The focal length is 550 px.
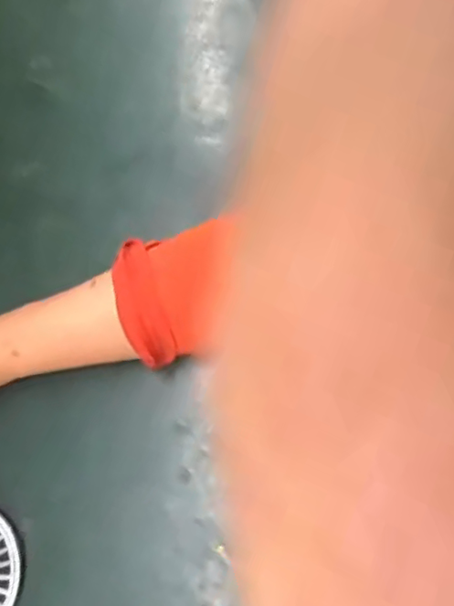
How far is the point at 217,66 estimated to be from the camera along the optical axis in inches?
17.57

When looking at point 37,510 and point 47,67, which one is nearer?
point 37,510

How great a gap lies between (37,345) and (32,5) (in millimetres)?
297

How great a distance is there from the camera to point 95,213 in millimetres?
423

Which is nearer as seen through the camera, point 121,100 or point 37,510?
point 37,510

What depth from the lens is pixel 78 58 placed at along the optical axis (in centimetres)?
44.9

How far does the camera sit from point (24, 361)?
346mm

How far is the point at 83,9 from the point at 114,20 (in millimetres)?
28

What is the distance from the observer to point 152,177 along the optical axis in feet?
1.400

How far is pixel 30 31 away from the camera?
0.451 metres

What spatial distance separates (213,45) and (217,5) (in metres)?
0.038

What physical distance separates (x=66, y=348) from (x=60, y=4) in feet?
0.993

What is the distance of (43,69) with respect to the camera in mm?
445

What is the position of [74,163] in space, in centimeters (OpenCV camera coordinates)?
(-11.7, -11.0, 43.3)

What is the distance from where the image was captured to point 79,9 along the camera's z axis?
1.506 feet

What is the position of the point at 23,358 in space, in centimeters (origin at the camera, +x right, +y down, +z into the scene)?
(-12.1, 3.2, 34.5)

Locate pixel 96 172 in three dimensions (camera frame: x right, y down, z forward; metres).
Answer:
(-0.100, -0.102, 0.432)

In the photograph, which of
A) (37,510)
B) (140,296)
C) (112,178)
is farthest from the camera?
(112,178)

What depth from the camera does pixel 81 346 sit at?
1.142ft

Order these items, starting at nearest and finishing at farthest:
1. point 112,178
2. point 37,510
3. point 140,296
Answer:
point 140,296, point 37,510, point 112,178

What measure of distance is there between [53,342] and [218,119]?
0.216 m

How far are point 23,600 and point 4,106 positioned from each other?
1.142 ft

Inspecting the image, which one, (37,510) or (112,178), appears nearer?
(37,510)
